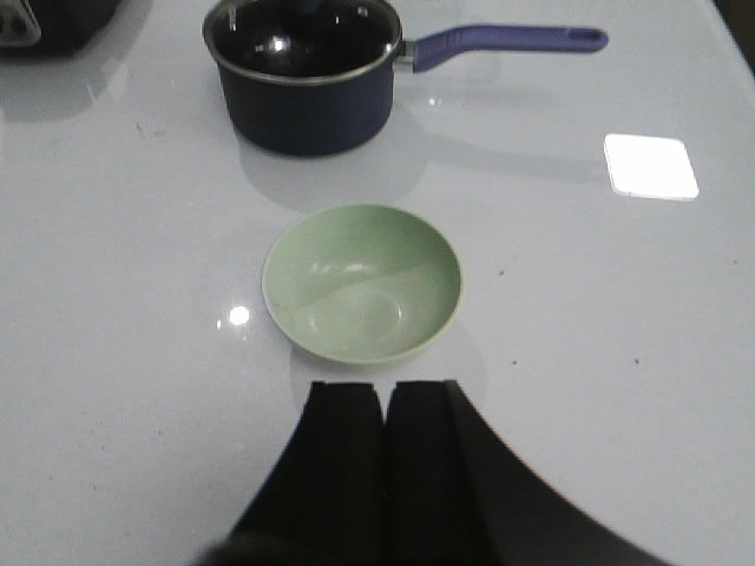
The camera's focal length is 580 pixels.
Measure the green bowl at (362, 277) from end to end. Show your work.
True size ~ 13.3 cm
Edges: (262, 284), (460, 284)
Apparent size = 460 - 262 = 198 px
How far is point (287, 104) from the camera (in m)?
0.486
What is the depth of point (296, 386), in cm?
40.6
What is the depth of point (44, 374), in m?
0.401
